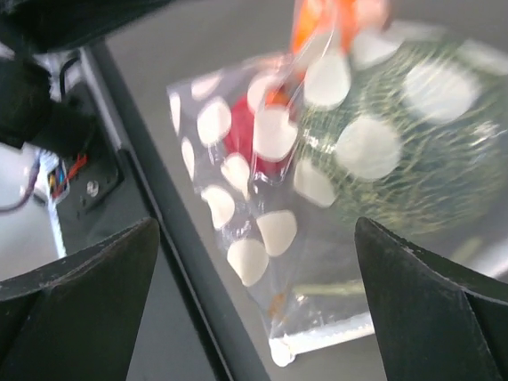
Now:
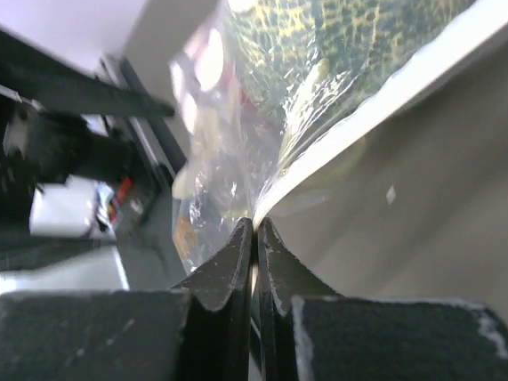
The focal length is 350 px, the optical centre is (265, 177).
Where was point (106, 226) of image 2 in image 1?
[44, 201]
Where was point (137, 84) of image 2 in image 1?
[105, 55]
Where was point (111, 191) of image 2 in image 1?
[56, 163]
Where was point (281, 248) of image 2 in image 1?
on the gripper
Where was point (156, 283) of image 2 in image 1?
hidden
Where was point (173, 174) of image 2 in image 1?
[140, 165]
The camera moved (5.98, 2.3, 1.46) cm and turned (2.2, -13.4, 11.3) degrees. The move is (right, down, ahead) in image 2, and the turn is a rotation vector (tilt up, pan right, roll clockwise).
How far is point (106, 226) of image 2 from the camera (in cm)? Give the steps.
Match in image 1: (44, 201)
Lens distortion: small
Corrected for the turn = (44, 201) rotated by (-2.2, 13.4, -11.3) degrees = (153, 242)
Shift in x = 153 - 106 = 47 px
Pixels from centre = 153 - 265 = -112 px
Depth = (focal length * move right - pixels from centre * move ahead) / shift = (350 * 5.98 - (-112) * 1.46) / 47 = (2093 - (-163.52)) / 47 = 2256.52 / 47 = 48.0 cm
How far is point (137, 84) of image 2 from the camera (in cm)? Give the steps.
Match in image 1: (105, 55)
Lens distortion: small
Corrected for the turn = (105, 55) rotated by (-2.2, 13.4, -11.3) degrees = (179, 102)
Shift in x = 179 - 137 = 42 px
Pixels from centre = 179 - 265 = -86 px
Depth = (focal length * move right - pixels from centre * move ahead) / shift = (350 * 5.98 - (-86) * 1.46) / 42 = (2093 - (-125.56)) / 42 = 2218.56 / 42 = 52.8 cm
